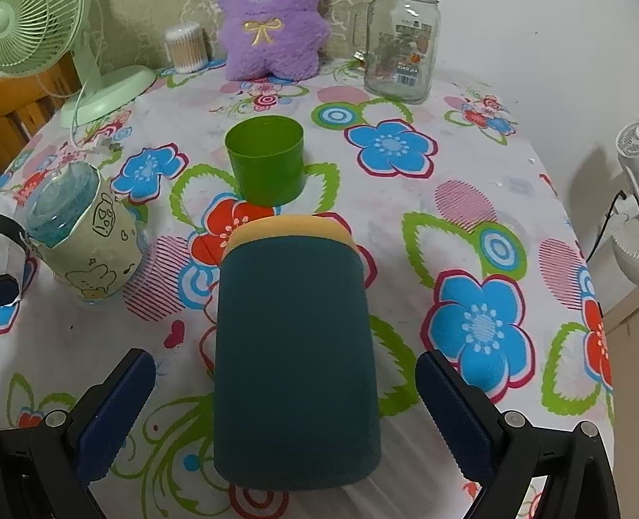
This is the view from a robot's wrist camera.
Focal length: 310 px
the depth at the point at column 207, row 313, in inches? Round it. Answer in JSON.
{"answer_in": 6}
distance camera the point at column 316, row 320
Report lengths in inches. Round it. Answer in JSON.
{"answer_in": 4}
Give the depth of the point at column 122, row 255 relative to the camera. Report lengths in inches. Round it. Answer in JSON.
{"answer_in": 6}
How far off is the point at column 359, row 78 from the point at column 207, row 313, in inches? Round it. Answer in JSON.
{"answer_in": 13}
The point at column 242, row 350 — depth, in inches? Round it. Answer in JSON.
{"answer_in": 4}
